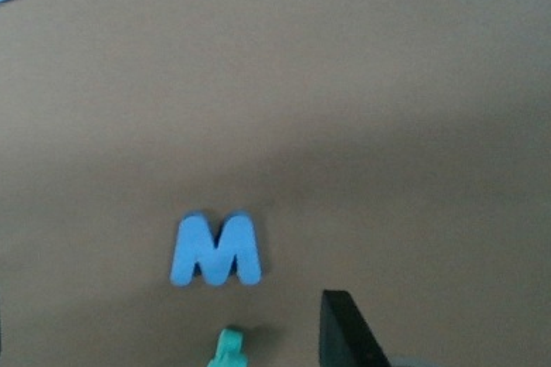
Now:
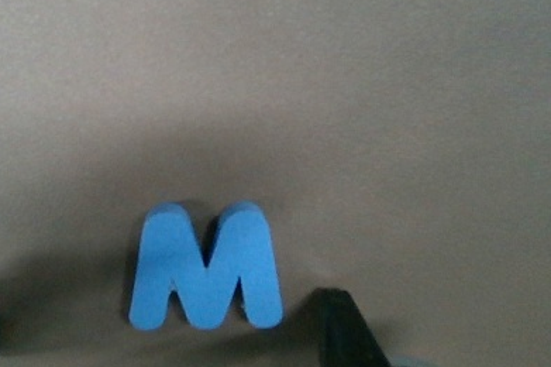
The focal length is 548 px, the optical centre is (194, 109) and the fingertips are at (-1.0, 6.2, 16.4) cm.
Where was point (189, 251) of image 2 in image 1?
[206, 238]
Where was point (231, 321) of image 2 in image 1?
[230, 281]
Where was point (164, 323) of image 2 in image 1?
[191, 282]
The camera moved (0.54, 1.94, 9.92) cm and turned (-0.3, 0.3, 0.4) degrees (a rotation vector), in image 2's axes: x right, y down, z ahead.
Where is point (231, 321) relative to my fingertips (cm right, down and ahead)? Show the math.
Match in image 1: (230, 281)
Lens distortion: small
With the camera's turn undone = (230, 281) rotated by (0.3, -0.3, -0.4) degrees = (228, 278)
Disparity in y = 278 − 321 = -43 px
Pixels from centre = 278 − 109 = 169 px
Depth = (focal length × move down − pixels from centre × move ahead) ÷ disparity = (548 × 1.94 − 169 × 9.92) ÷ (-43) = (1063.12 − 1676.48) ÷ (-43) = -613.36 ÷ (-43) = 14.3 cm
Right of the camera = (x − centre x) × depth ÷ focal length = (231 − 194) × 14.3 ÷ 548 = 1.0 cm
Down from the camera = (y − centre y) × depth ÷ focal length = (321 − 109) × 14.3 ÷ 548 = 5.5 cm
Offset = (right, down, depth) − fingertips = (1.0, 5.5, 14.3) − (-1.0, 6.2, 16.4) = (2.0, -0.7, -2.1) cm
Between the fingers? maybe
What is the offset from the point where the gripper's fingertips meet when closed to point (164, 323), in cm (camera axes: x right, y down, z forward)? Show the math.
Match in image 1: (191, 282)
Lens distortion: small
With the camera's turn undone = (191, 282) rotated by (0.3, -0.3, -0.4) degrees = (189, 279)
Disparity in y = 279 − 323 = -44 px
Pixels from centre = 279 − 109 = 170 px
Depth = (focal length × move down − pixels from centre × move ahead) ÷ disparity = (548 × 1.94 − 170 × 9.92) ÷ (-44) = (1063.12 − 1686.4) ÷ (-44) = -623.28 ÷ (-44) = 14.2 cm
Right of the camera = (x − centre x) × depth ÷ focal length = (164 − 194) × 14.2 ÷ 548 = -0.8 cm
Down from the camera = (y − centre y) × depth ÷ focal length = (323 − 109) × 14.2 ÷ 548 = 5.5 cm
Offset = (right, down, depth) − fingertips = (-0.8, 5.5, 14.2) − (-1.0, 6.2, 16.4) = (0.2, -0.7, -2.2) cm
Between the fingers? yes
